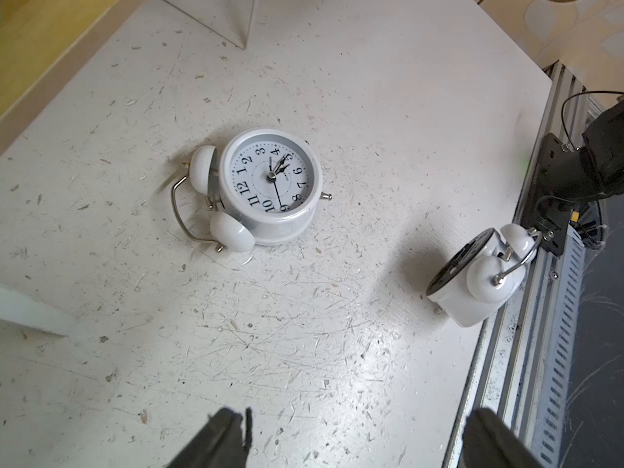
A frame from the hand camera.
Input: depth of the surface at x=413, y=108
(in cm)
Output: 41.2 cm or so.
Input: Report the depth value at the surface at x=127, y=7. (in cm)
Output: I'd say 14.6 cm.
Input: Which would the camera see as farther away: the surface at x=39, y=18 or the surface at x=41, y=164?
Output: The surface at x=41, y=164, it's more distant.
